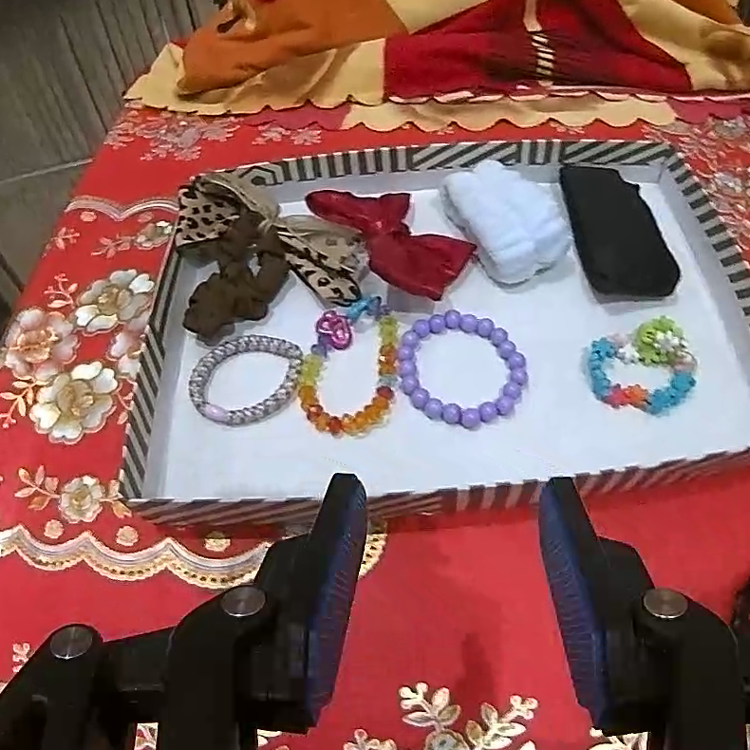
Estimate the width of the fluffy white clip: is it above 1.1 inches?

Yes.

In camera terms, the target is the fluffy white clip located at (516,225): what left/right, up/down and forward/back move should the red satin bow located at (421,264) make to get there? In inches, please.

2.1 right, 0.9 up, 0.3 forward

